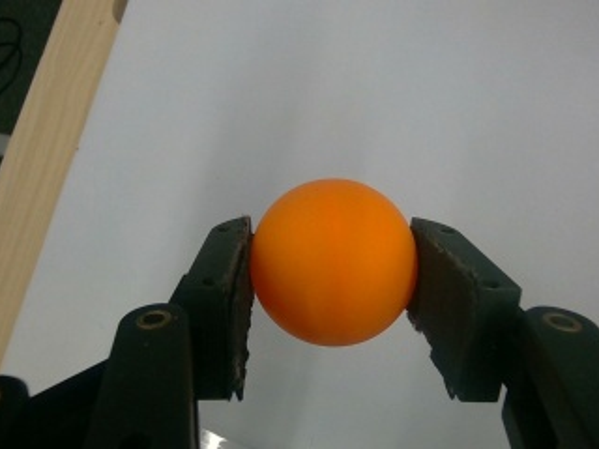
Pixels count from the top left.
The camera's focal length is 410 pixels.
**Would you say the orange ball near [332, 268] is wider than 80 millimetres?**
no

